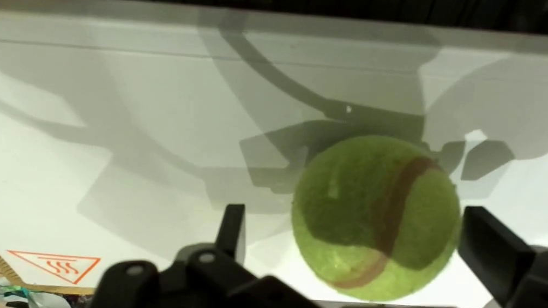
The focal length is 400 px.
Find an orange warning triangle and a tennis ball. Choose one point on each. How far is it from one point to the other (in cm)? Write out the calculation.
Orange warning triangle: pixel (70, 266), depth ≈ 25.5 cm
Tennis ball: pixel (378, 211), depth ≈ 13.7 cm
Difference across the image ≈ 17.2 cm
Depth difference = 25.5 - 13.7 = 11.8 cm
Straight-line distance = sqrt(difference across the image^2 + depth difference^2) = sqrt(17.2^2 + 11.8^2) = 20.9 cm
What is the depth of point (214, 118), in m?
0.16
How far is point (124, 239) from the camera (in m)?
0.23
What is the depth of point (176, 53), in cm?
14.1
